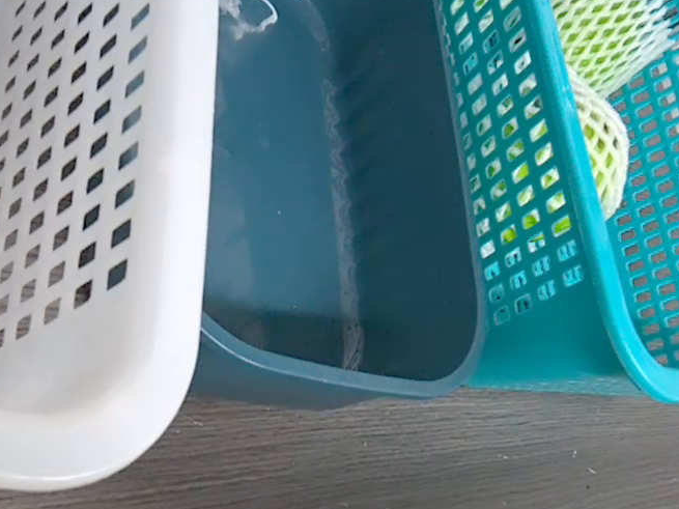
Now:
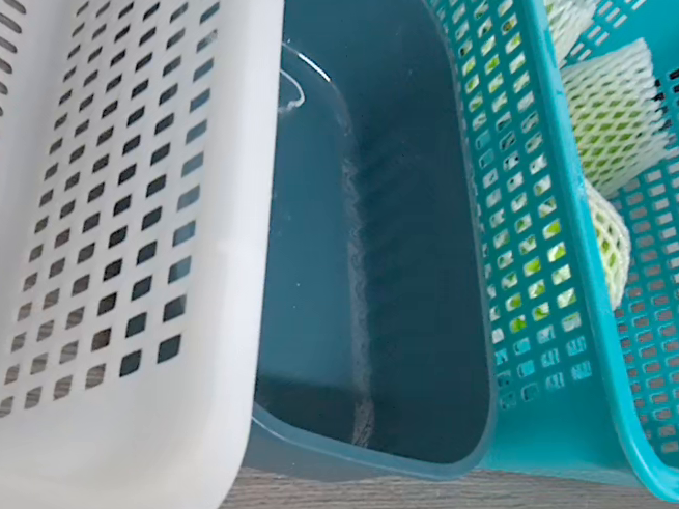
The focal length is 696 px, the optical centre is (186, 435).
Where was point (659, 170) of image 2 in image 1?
[664, 63]
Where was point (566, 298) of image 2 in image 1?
[555, 202]
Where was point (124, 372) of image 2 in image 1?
[78, 303]
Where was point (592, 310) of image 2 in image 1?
[580, 212]
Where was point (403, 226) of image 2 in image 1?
[385, 142]
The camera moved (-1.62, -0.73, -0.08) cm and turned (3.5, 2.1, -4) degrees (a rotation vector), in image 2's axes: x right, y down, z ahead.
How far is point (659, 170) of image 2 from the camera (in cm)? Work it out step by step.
Match in image 1: (664, 63)
Lens distortion: small, but non-square pixels can throw off triangulation
Depth by eye ≈ 49.2 cm
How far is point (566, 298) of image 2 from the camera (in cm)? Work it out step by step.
Match in image 1: (555, 202)
Lens distortion: small, but non-square pixels can throw off triangulation
Depth by eye ≈ 30.0 cm
